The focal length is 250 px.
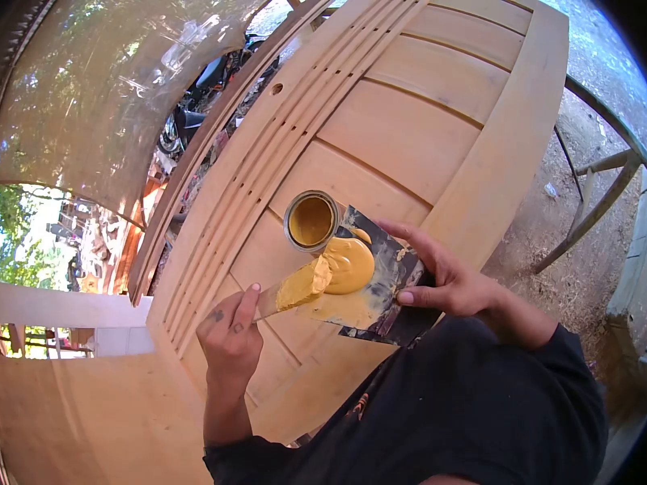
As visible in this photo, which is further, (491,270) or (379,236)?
(491,270)

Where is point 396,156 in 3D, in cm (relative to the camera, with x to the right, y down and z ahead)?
(15.7, -18.2, 49.0)

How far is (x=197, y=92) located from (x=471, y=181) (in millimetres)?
3659

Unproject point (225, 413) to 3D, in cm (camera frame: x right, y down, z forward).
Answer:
(-12.8, 23.2, 26.0)

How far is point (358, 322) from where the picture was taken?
0.244 m

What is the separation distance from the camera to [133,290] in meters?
1.000

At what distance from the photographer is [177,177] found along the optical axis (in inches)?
36.26

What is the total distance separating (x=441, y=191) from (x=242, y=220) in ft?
1.661

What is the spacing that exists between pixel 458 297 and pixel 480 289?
0.031m

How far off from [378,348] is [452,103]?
21.16 inches

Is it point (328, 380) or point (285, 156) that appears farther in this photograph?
point (285, 156)

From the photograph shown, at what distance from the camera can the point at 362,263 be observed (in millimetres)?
226

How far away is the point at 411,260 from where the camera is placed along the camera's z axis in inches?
9.27

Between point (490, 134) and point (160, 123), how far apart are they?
258.5 centimetres

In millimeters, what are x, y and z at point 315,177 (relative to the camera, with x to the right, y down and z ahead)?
(-17, -152, 567)

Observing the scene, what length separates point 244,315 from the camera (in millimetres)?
237

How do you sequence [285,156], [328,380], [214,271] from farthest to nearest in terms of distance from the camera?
1. [214,271]
2. [285,156]
3. [328,380]

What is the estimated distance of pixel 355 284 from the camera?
9.01 inches

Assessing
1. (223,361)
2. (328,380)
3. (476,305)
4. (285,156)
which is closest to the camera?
(476,305)

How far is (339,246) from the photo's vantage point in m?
0.222

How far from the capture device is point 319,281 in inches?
8.05

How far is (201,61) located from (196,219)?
209.2 cm
